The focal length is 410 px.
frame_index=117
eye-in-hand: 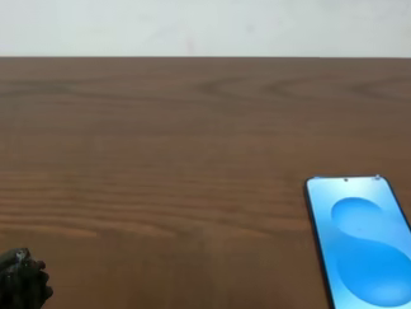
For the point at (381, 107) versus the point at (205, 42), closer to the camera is the point at (381, 107).
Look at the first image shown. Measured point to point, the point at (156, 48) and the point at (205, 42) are 0.073 m apart.
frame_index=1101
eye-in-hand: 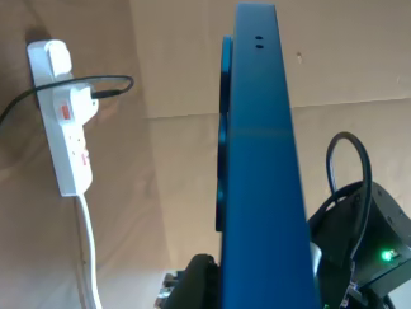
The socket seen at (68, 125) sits 0.523 m from the camera.
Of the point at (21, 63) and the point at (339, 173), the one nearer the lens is the point at (21, 63).
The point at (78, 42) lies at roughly 0.649 m from the camera.
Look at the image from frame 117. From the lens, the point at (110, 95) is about 0.522 m away.
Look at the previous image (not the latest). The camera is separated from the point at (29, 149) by 0.434 m.
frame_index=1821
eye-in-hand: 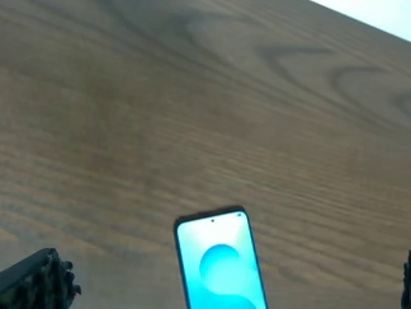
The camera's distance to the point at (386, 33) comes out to 0.558 m.
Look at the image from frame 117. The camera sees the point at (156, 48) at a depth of 0.602 m.
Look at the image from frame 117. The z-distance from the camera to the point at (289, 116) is 0.463 m.
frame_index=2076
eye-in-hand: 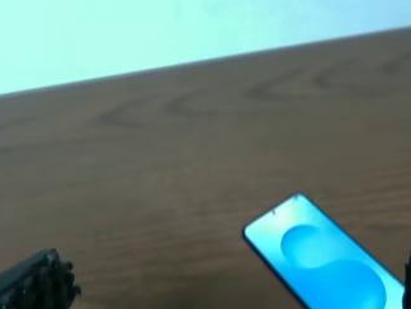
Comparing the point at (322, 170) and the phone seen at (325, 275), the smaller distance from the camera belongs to the phone seen at (325, 275).
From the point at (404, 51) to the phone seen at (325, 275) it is 0.413 m.
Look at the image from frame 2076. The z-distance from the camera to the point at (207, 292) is 0.348 m.
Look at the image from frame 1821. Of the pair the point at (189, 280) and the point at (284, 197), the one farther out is the point at (284, 197).
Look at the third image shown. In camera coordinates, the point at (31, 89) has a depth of 0.386 m.
